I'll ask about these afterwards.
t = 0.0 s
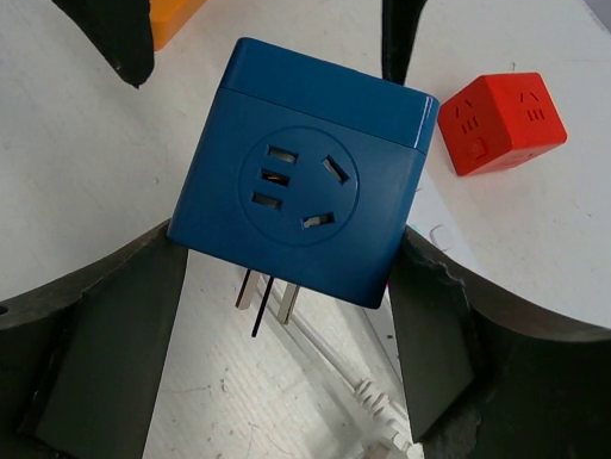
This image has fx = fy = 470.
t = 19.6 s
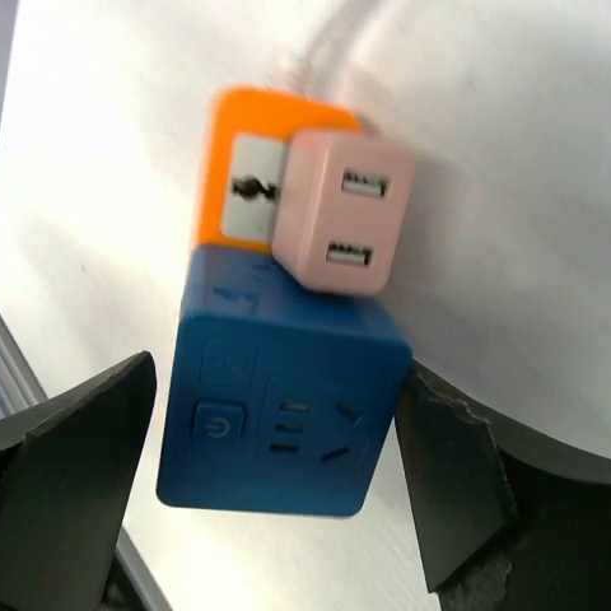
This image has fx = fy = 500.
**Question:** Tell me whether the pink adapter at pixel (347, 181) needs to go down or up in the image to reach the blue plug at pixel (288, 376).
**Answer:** down

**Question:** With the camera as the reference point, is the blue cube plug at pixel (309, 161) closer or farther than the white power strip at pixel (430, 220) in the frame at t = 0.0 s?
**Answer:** closer

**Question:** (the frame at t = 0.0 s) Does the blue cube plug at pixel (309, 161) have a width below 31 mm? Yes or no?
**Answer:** no

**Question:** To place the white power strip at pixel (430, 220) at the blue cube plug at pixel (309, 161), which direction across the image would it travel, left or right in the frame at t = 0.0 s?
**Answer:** left

